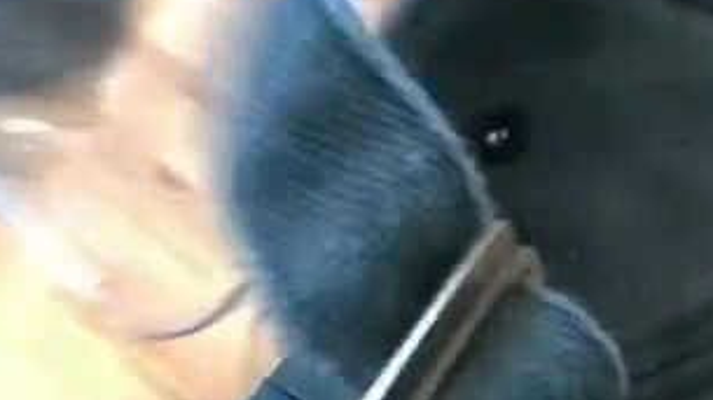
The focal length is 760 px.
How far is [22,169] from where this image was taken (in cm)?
38.8

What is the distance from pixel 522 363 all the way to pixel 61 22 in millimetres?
371

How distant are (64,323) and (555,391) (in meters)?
0.35

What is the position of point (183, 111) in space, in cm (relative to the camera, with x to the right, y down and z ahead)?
(-8.4, -4.3, 36.7)

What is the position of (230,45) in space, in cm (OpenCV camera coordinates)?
(-6.1, -7.4, 36.4)

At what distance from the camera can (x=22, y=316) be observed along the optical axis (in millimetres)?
379

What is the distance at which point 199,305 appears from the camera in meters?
0.35

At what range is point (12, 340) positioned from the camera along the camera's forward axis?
1.245 feet

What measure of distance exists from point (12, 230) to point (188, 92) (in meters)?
0.12

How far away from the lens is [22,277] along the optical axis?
382 millimetres

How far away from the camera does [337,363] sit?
77 mm

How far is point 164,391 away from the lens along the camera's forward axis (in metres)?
0.36

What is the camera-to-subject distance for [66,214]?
1.241 feet

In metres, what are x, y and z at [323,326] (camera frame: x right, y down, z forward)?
(-0.004, 0.014, 0.082)

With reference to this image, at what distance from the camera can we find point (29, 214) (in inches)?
15.12

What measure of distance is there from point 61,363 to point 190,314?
0.245 ft

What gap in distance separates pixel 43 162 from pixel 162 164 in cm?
6.9
